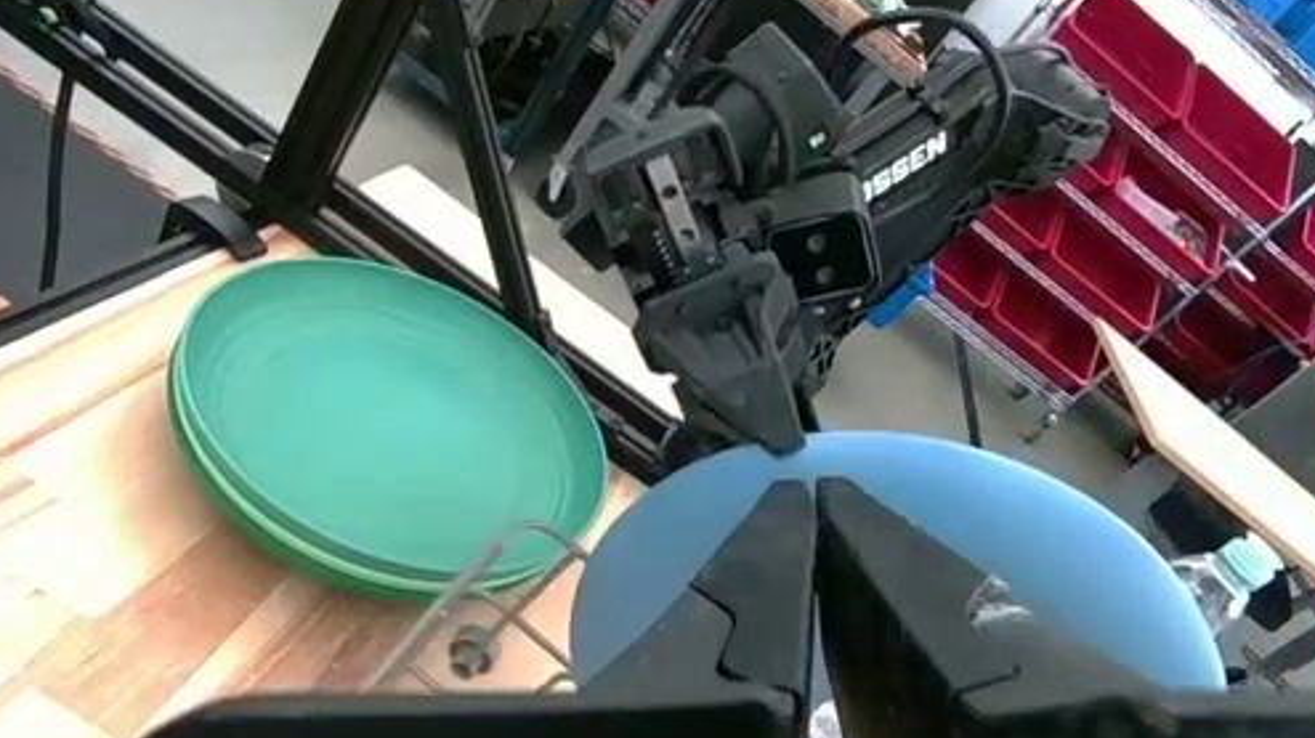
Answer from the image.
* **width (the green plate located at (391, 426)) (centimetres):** 24.5
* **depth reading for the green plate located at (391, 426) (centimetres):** 53.2
